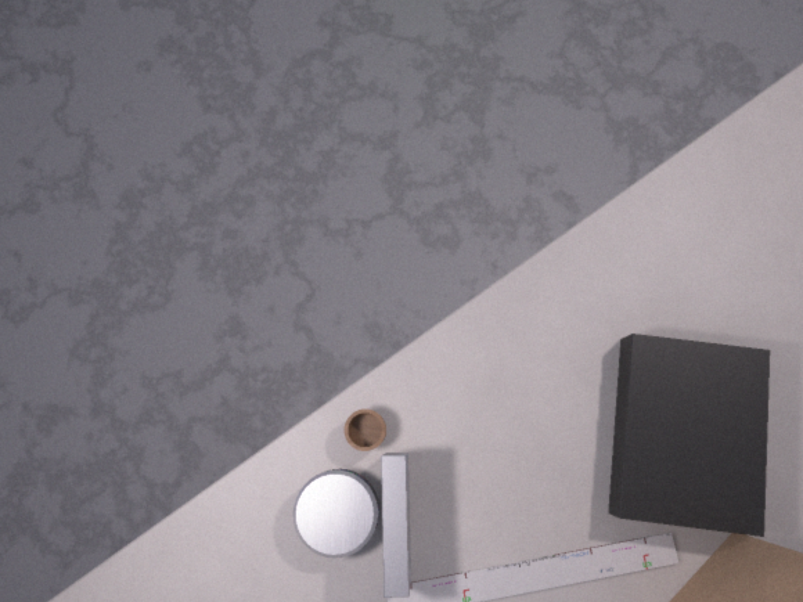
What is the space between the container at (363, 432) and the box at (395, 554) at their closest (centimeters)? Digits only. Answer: 1.0
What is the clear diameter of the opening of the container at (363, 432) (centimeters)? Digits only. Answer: 3.5
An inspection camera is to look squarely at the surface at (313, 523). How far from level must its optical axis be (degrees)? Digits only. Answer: 90
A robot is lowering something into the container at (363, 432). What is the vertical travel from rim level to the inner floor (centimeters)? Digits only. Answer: 2.6
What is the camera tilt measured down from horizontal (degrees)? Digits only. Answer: 78
